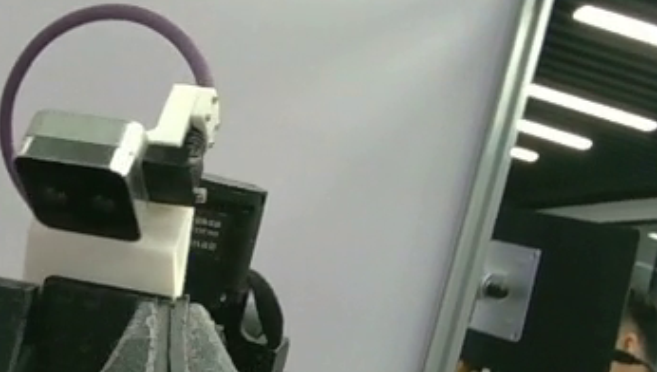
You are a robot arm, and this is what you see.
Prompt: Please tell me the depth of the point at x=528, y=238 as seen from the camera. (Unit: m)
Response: 1.071

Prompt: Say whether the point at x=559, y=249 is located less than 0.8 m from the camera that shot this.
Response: no

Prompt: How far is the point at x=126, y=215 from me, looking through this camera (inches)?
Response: 10.6

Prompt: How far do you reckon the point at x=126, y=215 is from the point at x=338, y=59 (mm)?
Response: 669

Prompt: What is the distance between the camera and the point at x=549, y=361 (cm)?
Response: 103.2

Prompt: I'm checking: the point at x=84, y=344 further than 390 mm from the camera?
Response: no

